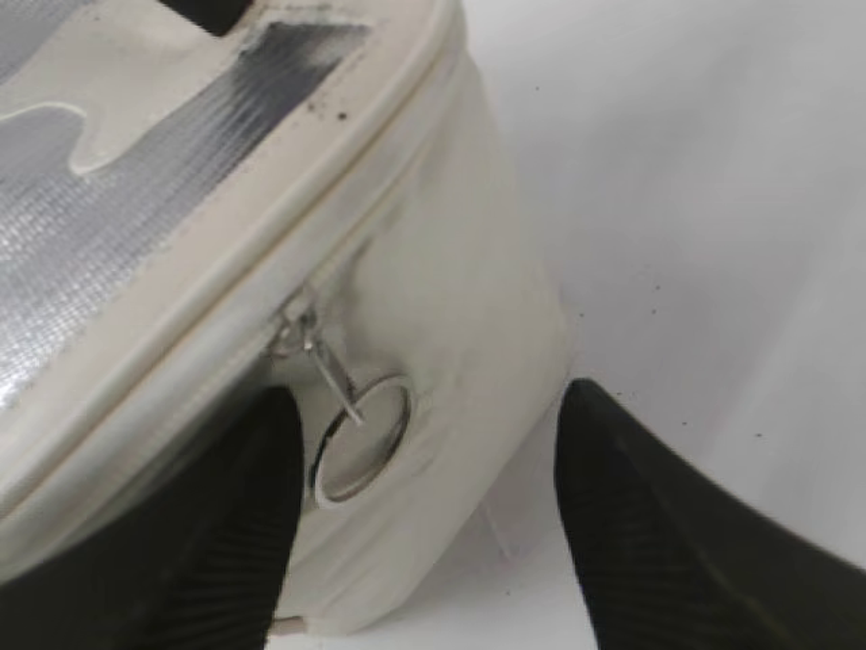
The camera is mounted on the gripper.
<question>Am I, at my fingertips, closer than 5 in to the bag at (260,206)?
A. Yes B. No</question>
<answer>A. Yes</answer>
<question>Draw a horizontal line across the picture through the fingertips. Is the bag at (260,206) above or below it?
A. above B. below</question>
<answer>A. above</answer>
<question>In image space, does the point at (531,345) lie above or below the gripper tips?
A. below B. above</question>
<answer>B. above</answer>
